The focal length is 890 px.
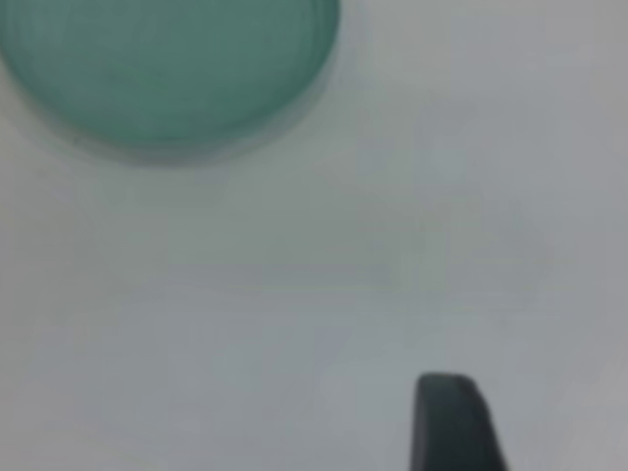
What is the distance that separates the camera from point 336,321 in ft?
1.520

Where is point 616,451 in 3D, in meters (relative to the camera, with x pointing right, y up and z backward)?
(0.146, -0.104, -0.453)

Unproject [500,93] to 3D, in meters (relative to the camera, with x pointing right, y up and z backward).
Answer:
(0.108, 0.083, -0.532)

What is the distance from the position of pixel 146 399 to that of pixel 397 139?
20.1 centimetres

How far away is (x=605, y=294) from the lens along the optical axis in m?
0.486

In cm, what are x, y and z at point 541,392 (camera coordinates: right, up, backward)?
(11.3, -7.8, -46.0)

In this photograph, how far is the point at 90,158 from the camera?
1.589ft

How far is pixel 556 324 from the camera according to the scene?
476 mm

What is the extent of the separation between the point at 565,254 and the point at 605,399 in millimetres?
78

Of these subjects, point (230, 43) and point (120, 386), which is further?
point (230, 43)

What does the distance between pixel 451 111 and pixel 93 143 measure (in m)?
0.205

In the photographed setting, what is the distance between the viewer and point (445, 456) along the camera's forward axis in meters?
0.102

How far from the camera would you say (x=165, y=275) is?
0.462 meters

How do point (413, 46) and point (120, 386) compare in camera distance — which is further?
point (413, 46)

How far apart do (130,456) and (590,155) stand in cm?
30.1

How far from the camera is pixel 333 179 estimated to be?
497 millimetres

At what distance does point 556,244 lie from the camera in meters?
0.495

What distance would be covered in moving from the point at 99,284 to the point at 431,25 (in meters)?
0.253

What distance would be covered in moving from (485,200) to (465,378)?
0.337 feet

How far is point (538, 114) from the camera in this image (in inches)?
20.81
